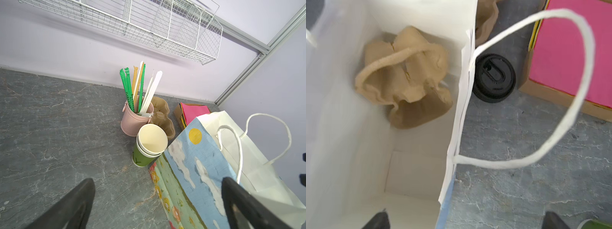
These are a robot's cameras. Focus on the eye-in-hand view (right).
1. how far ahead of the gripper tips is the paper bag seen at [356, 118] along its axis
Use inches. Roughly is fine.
around 6 in
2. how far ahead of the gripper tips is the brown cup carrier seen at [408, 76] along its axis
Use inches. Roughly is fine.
around 8 in
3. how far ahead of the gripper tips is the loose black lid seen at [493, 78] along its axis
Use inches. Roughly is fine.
around 12 in
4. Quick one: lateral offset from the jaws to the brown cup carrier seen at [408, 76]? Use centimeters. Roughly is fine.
7 cm to the left
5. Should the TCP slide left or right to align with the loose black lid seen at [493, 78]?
right
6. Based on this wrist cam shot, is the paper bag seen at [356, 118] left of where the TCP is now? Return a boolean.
true
